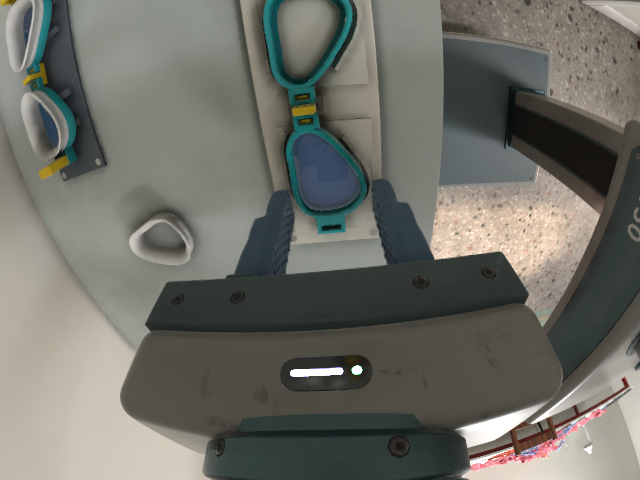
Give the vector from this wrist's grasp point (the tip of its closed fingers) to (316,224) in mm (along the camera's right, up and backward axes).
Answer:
(-9, -13, -35)

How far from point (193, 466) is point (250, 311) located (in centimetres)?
66.3

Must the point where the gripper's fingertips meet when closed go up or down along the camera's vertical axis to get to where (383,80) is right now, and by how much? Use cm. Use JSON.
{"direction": "up", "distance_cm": 7.2}

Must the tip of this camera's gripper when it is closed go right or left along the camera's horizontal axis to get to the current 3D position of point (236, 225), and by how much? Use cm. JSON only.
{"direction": "left", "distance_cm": 7.2}

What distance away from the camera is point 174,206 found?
0.201m

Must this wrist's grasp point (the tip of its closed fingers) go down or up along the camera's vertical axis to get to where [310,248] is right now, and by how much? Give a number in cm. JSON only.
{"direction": "down", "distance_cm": 3.1}

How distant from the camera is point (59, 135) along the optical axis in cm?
12.9

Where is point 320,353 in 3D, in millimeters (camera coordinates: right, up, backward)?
(0, -25, -57)

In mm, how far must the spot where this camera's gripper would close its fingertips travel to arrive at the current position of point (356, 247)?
70

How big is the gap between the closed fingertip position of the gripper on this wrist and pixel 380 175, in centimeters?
3.9

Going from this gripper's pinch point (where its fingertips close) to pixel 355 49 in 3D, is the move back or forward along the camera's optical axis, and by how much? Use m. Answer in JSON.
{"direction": "back", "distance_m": 0.035}

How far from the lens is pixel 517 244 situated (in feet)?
3.723

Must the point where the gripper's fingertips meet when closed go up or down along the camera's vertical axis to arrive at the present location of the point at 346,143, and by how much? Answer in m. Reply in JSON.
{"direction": "up", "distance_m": 0.033}

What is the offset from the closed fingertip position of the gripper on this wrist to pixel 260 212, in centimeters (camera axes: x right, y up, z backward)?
(-5.1, -0.4, -4.2)

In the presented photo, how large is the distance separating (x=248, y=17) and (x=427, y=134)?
0.433 ft

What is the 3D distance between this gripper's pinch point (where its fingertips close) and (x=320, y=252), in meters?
0.072

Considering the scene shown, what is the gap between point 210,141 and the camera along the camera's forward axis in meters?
0.171

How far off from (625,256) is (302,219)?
25.5 cm

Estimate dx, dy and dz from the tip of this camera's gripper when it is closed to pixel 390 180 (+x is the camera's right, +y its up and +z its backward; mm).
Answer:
(42, 17, -24)

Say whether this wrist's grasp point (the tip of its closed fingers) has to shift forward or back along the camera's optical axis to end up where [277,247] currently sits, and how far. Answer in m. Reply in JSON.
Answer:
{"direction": "back", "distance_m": 0.042}
